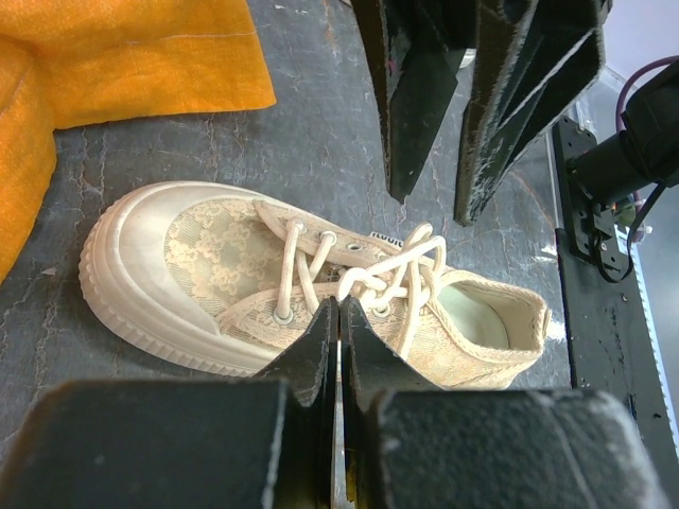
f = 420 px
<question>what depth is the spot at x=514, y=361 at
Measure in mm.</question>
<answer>The camera is 214 mm from the spot at x=514, y=361.</answer>
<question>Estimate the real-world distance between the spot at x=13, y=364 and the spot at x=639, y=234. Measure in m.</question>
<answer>Approximately 0.581 m.</answer>
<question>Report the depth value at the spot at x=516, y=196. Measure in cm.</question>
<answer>Roughly 41.1 cm.</answer>
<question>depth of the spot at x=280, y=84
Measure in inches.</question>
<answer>Roughly 12.8 in from the viewpoint.</answer>
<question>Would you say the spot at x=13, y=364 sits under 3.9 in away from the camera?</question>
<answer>no</answer>
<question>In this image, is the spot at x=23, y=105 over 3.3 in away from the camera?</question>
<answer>yes</answer>
